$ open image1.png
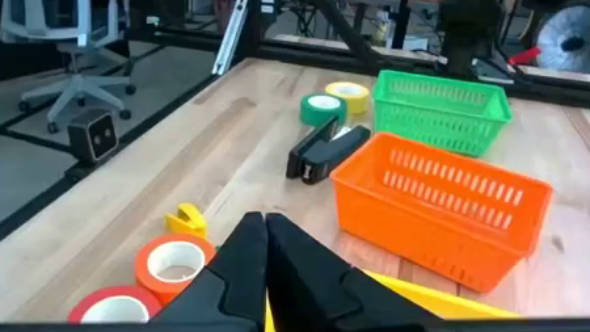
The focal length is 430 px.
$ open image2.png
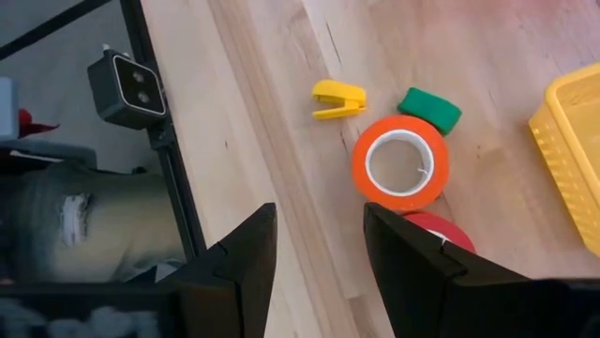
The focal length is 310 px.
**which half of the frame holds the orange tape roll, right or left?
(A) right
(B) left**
(A)

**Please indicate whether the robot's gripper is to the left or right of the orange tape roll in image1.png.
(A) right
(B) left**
(A)

